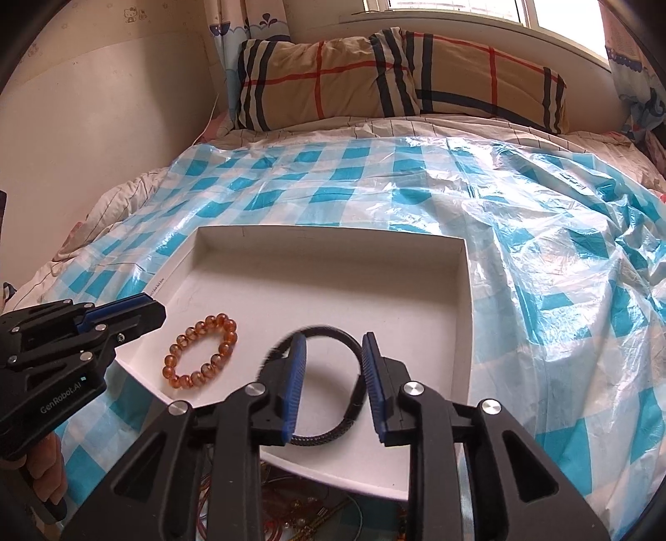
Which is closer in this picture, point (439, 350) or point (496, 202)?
point (439, 350)

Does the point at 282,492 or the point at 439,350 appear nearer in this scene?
the point at 282,492

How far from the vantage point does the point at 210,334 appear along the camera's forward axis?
0.204 metres

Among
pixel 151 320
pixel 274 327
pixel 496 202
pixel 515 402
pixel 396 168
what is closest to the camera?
pixel 515 402

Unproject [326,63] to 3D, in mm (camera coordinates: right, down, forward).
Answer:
(-25, -691, 605)

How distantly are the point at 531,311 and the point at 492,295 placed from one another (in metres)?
0.035

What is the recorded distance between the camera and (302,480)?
116 millimetres

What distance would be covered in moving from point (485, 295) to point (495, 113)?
0.736m

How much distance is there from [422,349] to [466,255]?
75mm

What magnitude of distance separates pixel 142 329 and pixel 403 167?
1.405ft

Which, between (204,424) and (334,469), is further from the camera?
(334,469)

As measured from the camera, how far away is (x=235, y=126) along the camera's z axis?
796 mm

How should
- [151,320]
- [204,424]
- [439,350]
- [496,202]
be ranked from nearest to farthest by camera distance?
[204,424] → [151,320] → [439,350] → [496,202]

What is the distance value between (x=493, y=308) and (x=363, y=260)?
0.388 ft

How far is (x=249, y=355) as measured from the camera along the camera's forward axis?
0.185 m

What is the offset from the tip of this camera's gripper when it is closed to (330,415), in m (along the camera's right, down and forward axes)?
(-0.004, 0.049, 0.015)

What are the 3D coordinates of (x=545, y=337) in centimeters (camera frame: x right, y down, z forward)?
(13.7, 3.8, 12.2)

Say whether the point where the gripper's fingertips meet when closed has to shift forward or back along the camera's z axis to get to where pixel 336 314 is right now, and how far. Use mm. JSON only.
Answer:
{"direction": "forward", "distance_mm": 70}

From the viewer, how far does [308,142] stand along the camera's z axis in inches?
24.38

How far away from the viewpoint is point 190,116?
0.833m

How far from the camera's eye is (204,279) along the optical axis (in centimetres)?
25.8

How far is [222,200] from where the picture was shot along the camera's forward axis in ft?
1.453

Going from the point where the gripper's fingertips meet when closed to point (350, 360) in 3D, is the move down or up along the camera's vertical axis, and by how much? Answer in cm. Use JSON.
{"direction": "down", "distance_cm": 2.0}

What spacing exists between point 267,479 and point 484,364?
15.3 centimetres

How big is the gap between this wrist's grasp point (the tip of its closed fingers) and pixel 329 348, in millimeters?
52

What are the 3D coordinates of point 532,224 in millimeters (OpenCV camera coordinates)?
(224, -62, 223)

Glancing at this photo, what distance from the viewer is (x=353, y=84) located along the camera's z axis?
2.027ft
